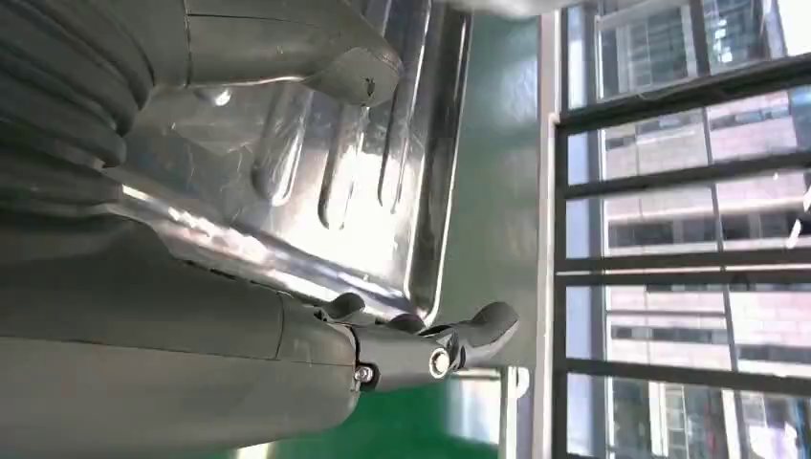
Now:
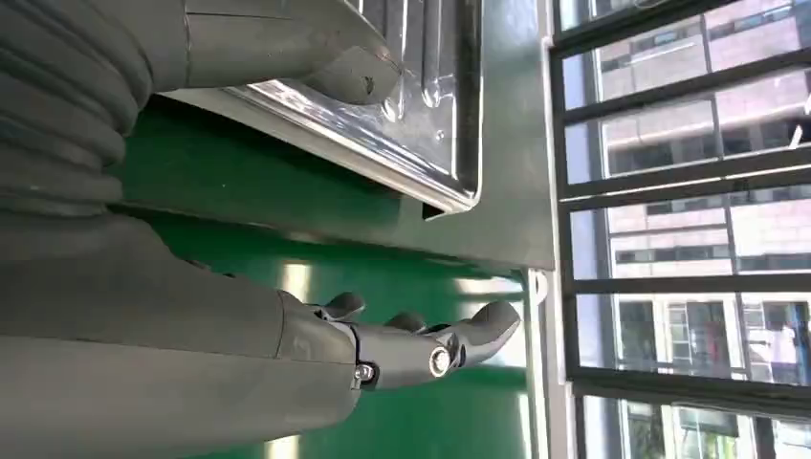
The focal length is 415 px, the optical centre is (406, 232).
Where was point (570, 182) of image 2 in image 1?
[568, 255]
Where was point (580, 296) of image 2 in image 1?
[571, 375]
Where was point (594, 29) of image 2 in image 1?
[599, 111]
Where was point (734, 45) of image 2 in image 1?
[734, 136]
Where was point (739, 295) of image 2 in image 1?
[738, 386]
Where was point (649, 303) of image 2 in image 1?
[645, 384]
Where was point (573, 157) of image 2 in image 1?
[572, 230]
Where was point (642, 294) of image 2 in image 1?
[637, 377]
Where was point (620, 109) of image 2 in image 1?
[622, 189]
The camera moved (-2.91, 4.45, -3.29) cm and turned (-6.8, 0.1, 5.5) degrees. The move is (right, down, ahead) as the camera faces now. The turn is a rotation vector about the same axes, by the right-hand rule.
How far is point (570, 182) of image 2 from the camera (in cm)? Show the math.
Match in image 1: (568, 255)
Lens distortion: small
Corrected for the turn = (568, 255) rotated by (6.8, -0.1, -5.5) degrees = (567, 190)
Parallax in y = 190 − 182 = 8 px, too small to triangulate
Estimated depth ≈ 258.0 cm
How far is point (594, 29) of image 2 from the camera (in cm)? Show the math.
Match in image 1: (599, 111)
Lens distortion: small
Corrected for the turn = (599, 111) rotated by (6.8, -0.1, -5.5) degrees = (592, 36)
Parallax in y = 36 − 29 = 7 px, too small to triangulate
Estimated depth ≈ 246.7 cm
